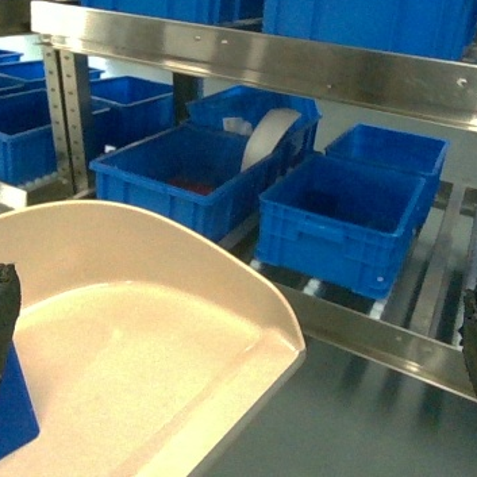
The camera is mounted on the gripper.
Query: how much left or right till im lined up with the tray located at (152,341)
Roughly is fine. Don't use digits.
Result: Three centimetres to the left
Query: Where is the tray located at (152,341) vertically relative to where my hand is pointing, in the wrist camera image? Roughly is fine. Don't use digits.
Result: Seventeen centimetres down
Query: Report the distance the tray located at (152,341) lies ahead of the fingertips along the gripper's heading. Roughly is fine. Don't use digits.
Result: Fourteen centimetres
